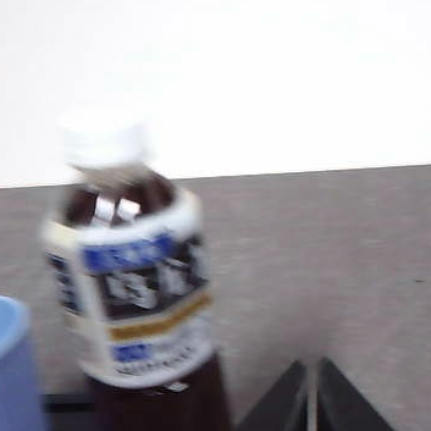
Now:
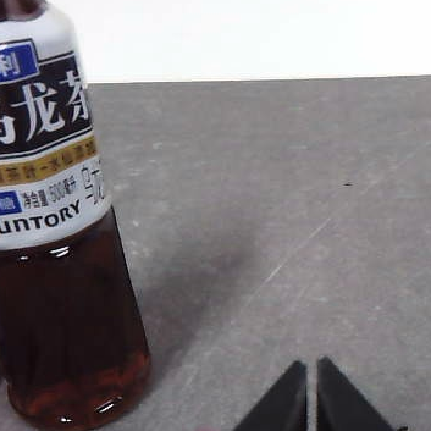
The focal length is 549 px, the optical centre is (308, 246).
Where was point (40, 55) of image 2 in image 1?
[177, 239]
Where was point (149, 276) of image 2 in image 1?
[238, 378]
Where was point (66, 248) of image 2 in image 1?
[184, 385]
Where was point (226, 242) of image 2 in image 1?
[307, 343]
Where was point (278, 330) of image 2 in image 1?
out of view
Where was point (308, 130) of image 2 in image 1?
[380, 222]
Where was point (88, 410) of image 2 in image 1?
out of view
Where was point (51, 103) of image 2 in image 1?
[182, 273]
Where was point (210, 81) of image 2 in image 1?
[288, 172]
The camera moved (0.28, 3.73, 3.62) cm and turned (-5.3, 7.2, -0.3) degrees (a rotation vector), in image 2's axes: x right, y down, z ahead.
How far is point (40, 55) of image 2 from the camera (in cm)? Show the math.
Match in image 1: (177, 239)
Lens distortion: small
With the camera's turn undone = (177, 239) rotated by (5.3, -7.2, 0.3) degrees = (101, 186)
Shift in y = 186 - 55 = 131 px
Pixels from centre = 186 - 246 = -60 px
Depth = (focal length × move down - pixels from centre × move ahead) / shift = (549 × 3.73 - (-60) × 3.62) / 131 = (2047.77 - (-217.2)) / 131 = 2264.97 / 131 = 17.3 cm
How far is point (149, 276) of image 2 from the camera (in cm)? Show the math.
Match in image 1: (238, 378)
Lens distortion: small
With the camera's turn undone = (238, 378) rotated by (5.3, -7.2, 0.3) degrees = (168, 327)
Shift in y = 327 - 276 = 51 px
Pixels from centre = 327 - 246 = 81 px
Depth = (focal length × move down - pixels from centre × move ahead) / shift = (549 × 3.73 - 81 × 3.62) / 51 = (2047.77 - 293.22) / 51 = 1754.55 / 51 = 34.4 cm
